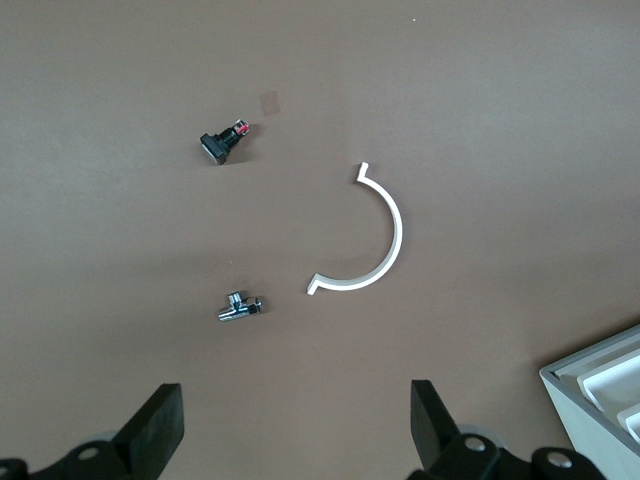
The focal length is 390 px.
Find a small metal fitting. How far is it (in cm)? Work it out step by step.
Pixel: (241, 307)
Endpoints: (235, 292), (241, 317)
Size in pixels = sqrt((241 - 235)**2 + (317 - 292)**2) = 26 px
Real size ~ 3.7 cm
Distance = focal length * real size / size in pixels = 390 * 3.7 / 26 = 55.5 cm
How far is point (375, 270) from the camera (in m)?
0.55
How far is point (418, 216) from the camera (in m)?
0.54
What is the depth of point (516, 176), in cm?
52.9
